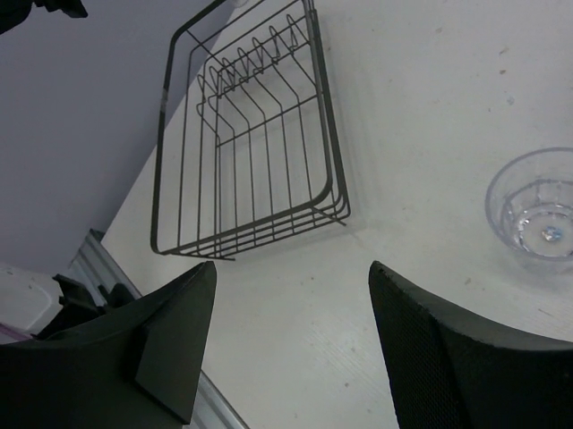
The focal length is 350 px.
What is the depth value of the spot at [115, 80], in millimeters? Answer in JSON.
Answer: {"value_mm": 658}
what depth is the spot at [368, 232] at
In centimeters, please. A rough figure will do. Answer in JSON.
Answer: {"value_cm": 40}
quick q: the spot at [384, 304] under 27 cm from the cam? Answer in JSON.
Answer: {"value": true}
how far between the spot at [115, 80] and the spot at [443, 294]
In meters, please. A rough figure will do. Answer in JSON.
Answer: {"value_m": 0.67}
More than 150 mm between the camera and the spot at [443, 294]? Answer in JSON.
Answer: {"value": true}
